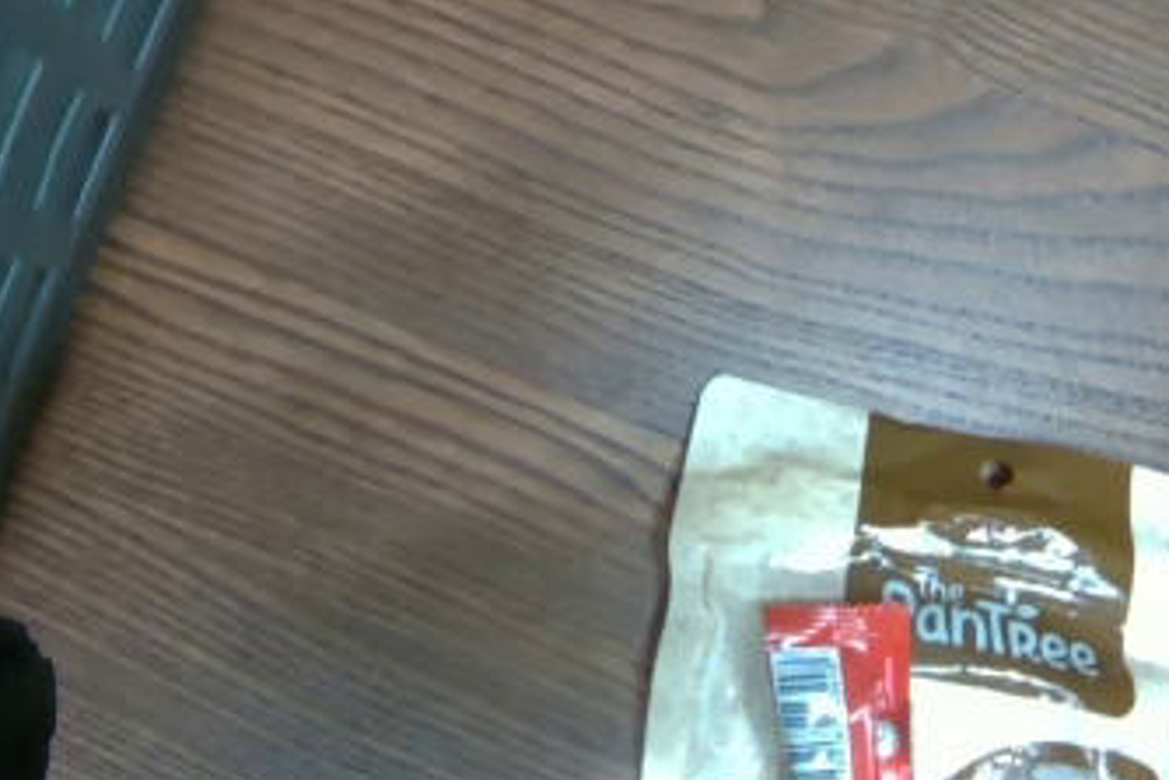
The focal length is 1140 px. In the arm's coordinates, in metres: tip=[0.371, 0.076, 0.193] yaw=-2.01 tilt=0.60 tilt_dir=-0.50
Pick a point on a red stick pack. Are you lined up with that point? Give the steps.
Red stick pack: at (834, 641)
Spot straight below the gripper: (600, 528)
Offset right in the image ≈ 0.054 m
Offset up in the image ≈ -0.023 m
Image right, in the arm's axes = (cos(yaw), sin(yaw)) = (cos(-2.01), sin(-2.01)) = (-0.425, -0.905)
Image up, in the arm's axes = (-sin(yaw), cos(yaw)) = (0.905, -0.425)
Move = offset right × image right + offset up × image up = 0.054 × (-0.425, -0.905) + (-0.023) × (0.905, -0.425) = (-0.044, -0.039) m
Target = tip + move = (0.371, 0.076) + (-0.044, -0.039) = (0.327, 0.037) m
Distance to move = √((-0.044)² + (-0.039)²) = 0.059 m
Lined up (within 0.02 m)? 0.059 ≥ 0.02, so no
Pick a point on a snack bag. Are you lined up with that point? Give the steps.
Snack bag: at (1086, 575)
Spot straight below the gripper: (600, 528)
Offset right in the image ≈ 0.118 m
Offset up in the image ≈ -0.010 m
Image right, in the arm's axes = (cos(yaw), sin(yaw)) = (cos(-2.01), sin(-2.01)) = (-0.425, -0.905)
Image up, in the arm's axes = (-sin(yaw), cos(yaw)) = (0.905, -0.425)
Move = offset right × image right + offset up × image up = 0.118 × (-0.425, -0.905) + (-0.010) × (0.905, -0.425) = (-0.059, -0.103) m
Target = tip + move = (0.371, 0.076) + (-0.059, -0.103) = (0.312, -0.027) m
Distance to move = √((-0.059)² + (-0.103)²) = 0.119 m
Lined up (within 0.02 m)? 0.119 ≥ 0.02, so no
